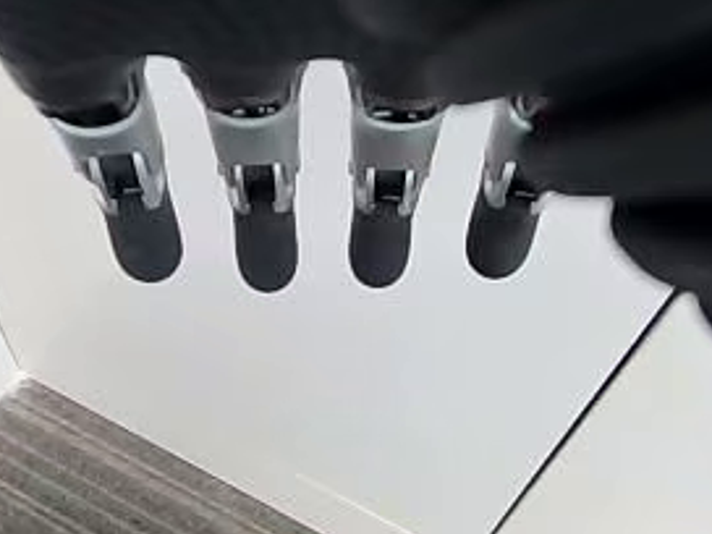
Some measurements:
The surface at [56, 430] lies at roughly 61.9 cm from the camera.
Relative to the surface at [705, 281], the surface at [608, 399] is further back by 25.6 cm.
Comparing the surface at [205, 51] with the surface at [71, 121], the object at greater depth is the surface at [71, 121].
distance from the surface at [56, 430] to the surface at [705, 281] is roughly 62.3 cm
Of the surface at [255, 17] and the surface at [511, 147], the one nearer the lens is the surface at [255, 17].
The Euclidean distance from the surface at [511, 147] to the surface at [255, 17] measures 4.1 cm.
